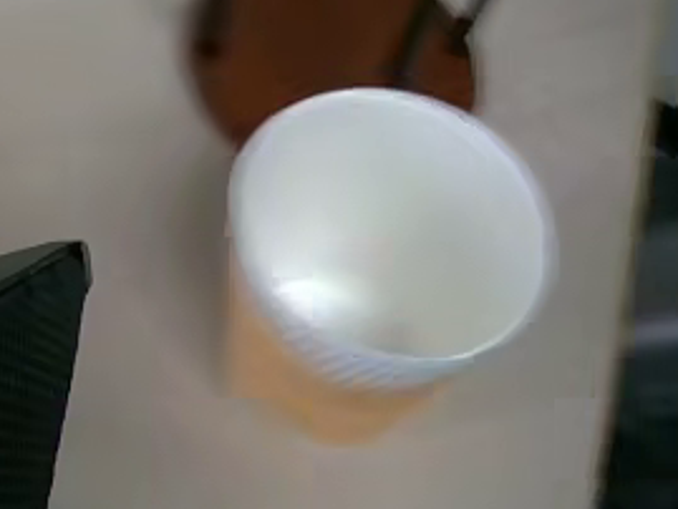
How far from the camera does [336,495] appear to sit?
0.28 m

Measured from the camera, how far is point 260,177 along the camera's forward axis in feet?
0.78

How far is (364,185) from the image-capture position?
0.26 m

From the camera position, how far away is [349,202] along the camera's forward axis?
265 millimetres

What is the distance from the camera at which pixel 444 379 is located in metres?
0.22

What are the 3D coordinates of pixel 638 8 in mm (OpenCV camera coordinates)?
(121, -100, 400)

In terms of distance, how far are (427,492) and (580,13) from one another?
204 mm

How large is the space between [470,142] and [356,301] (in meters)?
0.07

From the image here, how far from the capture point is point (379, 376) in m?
0.22

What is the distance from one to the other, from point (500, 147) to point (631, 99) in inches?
6.19

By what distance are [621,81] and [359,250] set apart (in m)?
0.16

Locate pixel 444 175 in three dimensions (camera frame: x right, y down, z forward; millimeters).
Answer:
(26, -20, 250)

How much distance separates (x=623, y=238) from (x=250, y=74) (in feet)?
0.46

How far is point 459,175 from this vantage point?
0.815ft

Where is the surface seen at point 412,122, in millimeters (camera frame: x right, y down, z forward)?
(18, -33, 245)

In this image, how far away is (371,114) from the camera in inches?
9.62

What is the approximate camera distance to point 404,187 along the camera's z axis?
0.845 ft
